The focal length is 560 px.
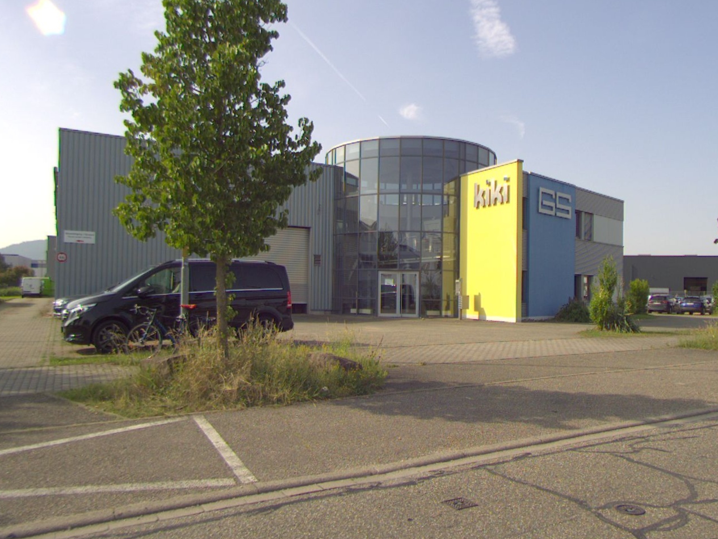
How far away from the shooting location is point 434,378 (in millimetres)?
8573

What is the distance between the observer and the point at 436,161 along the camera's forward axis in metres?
33.0

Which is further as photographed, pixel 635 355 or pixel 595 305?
pixel 595 305

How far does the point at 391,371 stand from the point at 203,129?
15.1 feet

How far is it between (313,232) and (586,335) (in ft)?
58.0

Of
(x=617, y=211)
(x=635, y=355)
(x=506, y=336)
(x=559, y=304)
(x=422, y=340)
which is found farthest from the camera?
(x=617, y=211)

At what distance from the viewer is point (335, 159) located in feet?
100.0

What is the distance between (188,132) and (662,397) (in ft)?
23.4

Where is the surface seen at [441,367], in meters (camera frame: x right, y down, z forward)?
(1.43, 1.61, 9.53)

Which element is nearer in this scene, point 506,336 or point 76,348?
point 76,348

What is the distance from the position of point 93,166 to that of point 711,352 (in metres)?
24.4

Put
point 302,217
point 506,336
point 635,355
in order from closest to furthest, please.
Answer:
point 635,355, point 506,336, point 302,217

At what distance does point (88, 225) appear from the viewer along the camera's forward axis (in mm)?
25189

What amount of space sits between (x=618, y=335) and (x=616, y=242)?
2035 centimetres

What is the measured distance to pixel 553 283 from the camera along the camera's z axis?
28006 millimetres

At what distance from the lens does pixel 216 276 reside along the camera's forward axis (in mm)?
7533

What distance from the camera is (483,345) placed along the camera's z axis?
12.6 m

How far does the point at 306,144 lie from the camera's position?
747cm

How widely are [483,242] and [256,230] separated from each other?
66.6 feet

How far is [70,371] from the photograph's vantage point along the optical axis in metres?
8.81

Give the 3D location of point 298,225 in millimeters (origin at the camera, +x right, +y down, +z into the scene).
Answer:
(-3238, -2234, 30144)

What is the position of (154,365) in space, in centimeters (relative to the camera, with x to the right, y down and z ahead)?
(-269, 122, 745)

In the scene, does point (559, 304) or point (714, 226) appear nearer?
point (714, 226)
